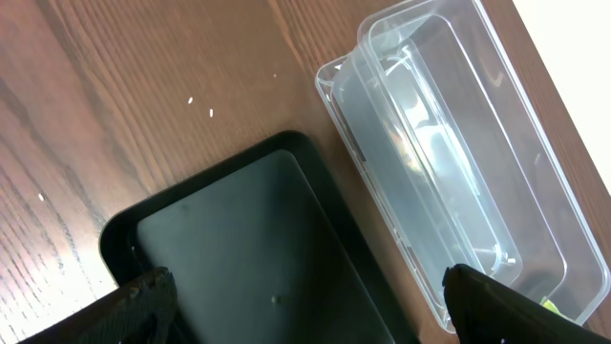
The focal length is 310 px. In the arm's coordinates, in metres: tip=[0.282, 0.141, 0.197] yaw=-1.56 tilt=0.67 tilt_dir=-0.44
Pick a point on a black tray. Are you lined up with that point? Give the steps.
Black tray: pixel (259, 240)
Where the gripper would land if lowered vertically: (233, 236)
Error right in the image ~ 0.024 m
Error up in the image ~ -0.004 m
Image right, in the arm's axes = (cos(yaw), sin(yaw)) = (cos(-1.56), sin(-1.56)) = (0.011, -1.000)
Image up, in the arm's axes = (-sin(yaw), cos(yaw)) = (1.000, 0.011)
Move = error right * image right + error up * image up = 0.024 * (0.011, -1.000) + (-0.004) * (1.000, 0.011) = (-0.004, -0.024) m
Target = tip + move = (0.282, 0.141) + (-0.004, -0.024) = (0.278, 0.117) m
Length of the move = sqrt((-0.004)**2 + (-0.024)**2) = 0.024 m
Lined up (within 0.02 m)? 0.024 >= 0.02, so no
